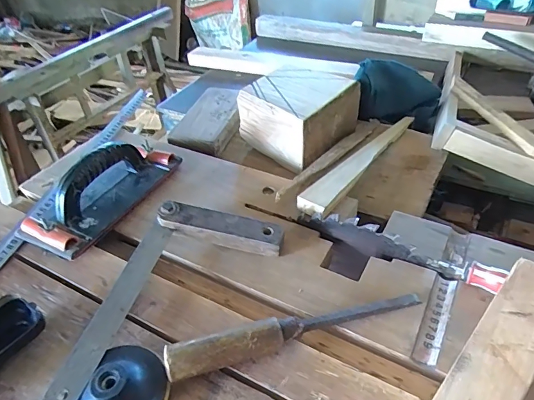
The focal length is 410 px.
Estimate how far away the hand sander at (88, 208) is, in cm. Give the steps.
Edge pixels: (16, 233), (182, 159)
True span ≈ 24.4 cm
Span in the image = √((182 − 16)² + (233 − 159)²) = 182 px
Depth = focal length × true span ÷ span in the image = 410 × 24.4 ÷ 182 = 55.0 cm
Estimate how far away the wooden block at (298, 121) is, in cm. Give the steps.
Edge pixels: (239, 114), (358, 114)
True span ≈ 19.4 cm
Span in the image = 358 − 239 = 119 px
Depth = focal length × true span ÷ span in the image = 410 × 19.4 ÷ 119 = 66.8 cm
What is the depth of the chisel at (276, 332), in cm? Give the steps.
Edge pixels: (165, 366), (415, 294)
True span ≈ 24.5 cm
Span in the image = √((415 − 165)² + (366 − 294)²) = 260 px
Depth = focal length × true span ÷ span in the image = 410 × 24.5 ÷ 260 = 38.6 cm
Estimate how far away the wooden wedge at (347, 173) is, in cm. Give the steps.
Edge pixels: (299, 211), (413, 119)
True span ≈ 21.8 cm
Span in the image = √((413 − 299)² + (211 − 119)²) = 146 px
Depth = focal length × true span ÷ span in the image = 410 × 21.8 ÷ 146 = 61.2 cm
